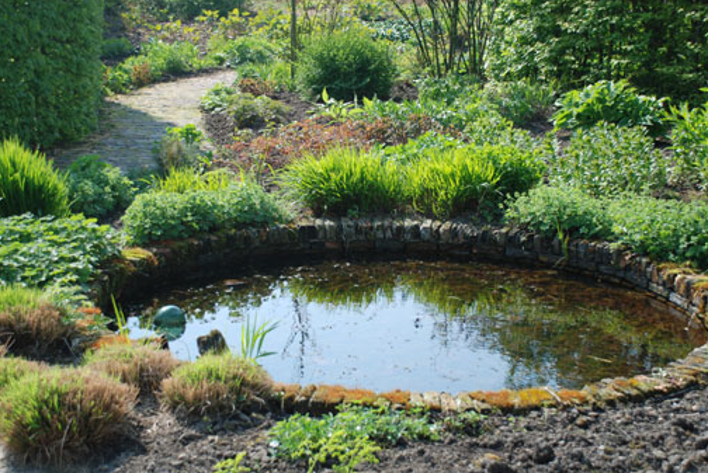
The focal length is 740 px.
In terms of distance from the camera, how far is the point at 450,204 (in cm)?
643

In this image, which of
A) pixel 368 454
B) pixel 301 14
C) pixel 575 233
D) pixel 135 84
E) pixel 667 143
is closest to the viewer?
pixel 368 454

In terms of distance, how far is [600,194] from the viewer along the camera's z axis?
250 inches

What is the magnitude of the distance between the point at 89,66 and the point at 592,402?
7.20m

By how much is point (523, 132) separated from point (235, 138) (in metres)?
3.42

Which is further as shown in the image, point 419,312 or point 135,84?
point 135,84

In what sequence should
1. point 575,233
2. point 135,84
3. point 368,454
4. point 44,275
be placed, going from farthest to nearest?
1. point 135,84
2. point 575,233
3. point 44,275
4. point 368,454

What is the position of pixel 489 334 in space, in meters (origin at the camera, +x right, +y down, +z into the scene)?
(0.90, 0.65, 4.90)

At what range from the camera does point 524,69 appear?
9840mm

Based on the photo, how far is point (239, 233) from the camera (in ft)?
20.4

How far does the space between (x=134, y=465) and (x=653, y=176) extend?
16.1 ft

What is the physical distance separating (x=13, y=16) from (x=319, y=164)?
11.7 ft

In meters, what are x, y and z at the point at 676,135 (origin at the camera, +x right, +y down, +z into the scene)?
(2.89, -0.91, 6.54)

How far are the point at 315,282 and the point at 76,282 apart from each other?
71.3 inches

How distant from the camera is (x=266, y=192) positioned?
680 cm

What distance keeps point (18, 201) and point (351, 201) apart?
2715 millimetres

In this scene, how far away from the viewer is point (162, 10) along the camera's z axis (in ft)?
61.5

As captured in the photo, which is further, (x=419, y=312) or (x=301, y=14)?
(x=301, y=14)

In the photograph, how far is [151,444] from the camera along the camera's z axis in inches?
133

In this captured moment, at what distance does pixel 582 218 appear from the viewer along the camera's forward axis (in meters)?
5.91

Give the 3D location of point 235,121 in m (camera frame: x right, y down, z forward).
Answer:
(-1.54, -1.50, 9.60)

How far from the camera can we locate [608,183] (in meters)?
6.34
